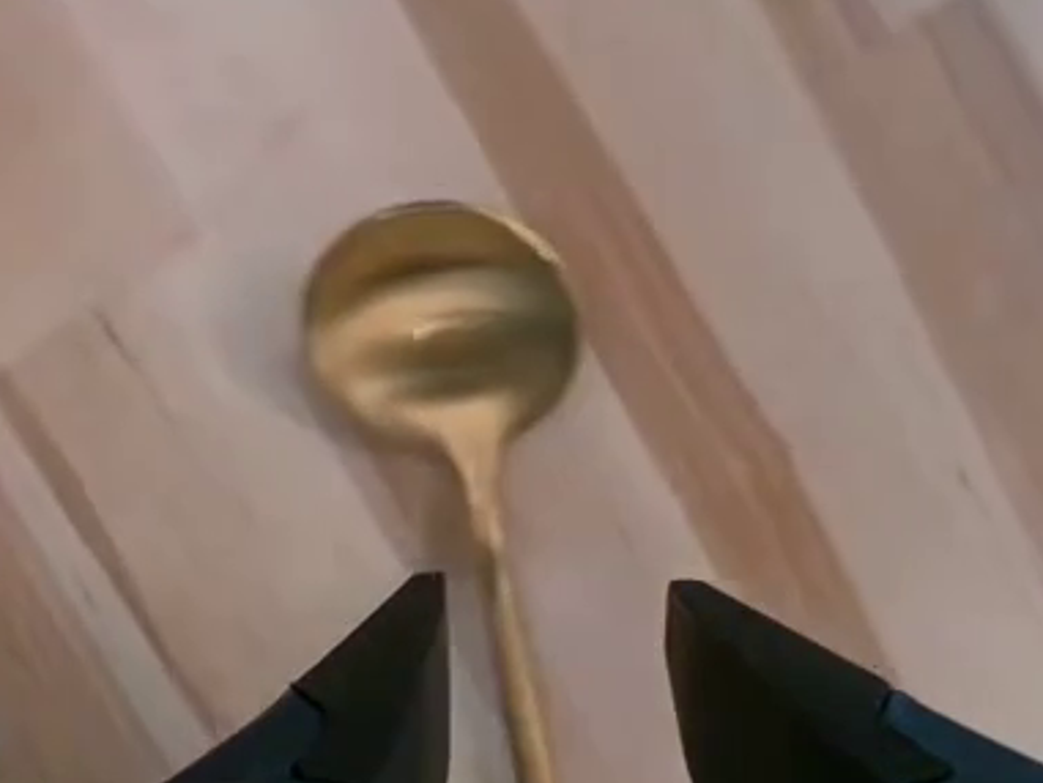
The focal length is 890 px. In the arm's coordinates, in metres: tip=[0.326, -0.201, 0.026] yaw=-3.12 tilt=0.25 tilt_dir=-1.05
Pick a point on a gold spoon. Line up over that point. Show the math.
Gold spoon: at (455, 351)
Where the gripper would land: (587, 546)
Gap right in the picture ≈ -0.019 m
Gap up in the picture ≈ 0.031 m
Picture right, in the arm's axes = (cos(yaw), sin(yaw)) = (cos(-3.12), sin(-3.12)) = (-1.000, -0.022)
Picture up, in the arm's axes = (-sin(yaw), cos(yaw)) = (0.022, -1.000)
Move = gap right × picture right + gap up × picture up = -0.019 × (-1.000, -0.022) + 0.031 × (0.022, -1.000) = (0.020, -0.031) m
New position = tip + move = (0.326, -0.201) + (0.020, -0.031) = (0.346, -0.232) m
Length of the move = √(0.020² + (-0.031)²) = 0.037 m
Lined up to begin with (within 0.02 m)? 0.037 ≥ 0.02, so no
